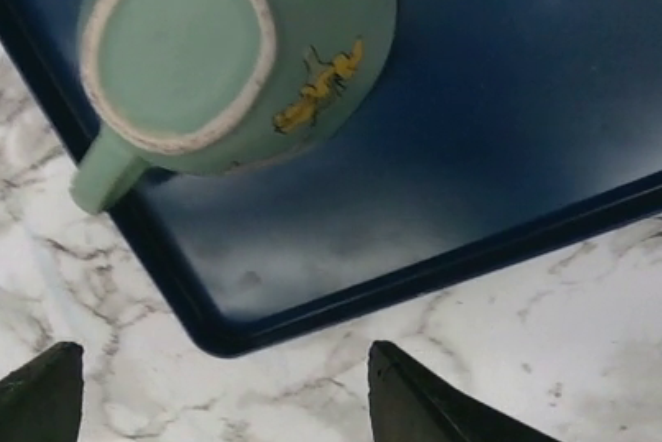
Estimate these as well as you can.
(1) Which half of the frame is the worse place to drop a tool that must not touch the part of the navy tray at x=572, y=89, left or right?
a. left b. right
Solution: b.
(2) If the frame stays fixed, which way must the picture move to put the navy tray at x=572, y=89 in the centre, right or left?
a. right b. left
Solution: b.
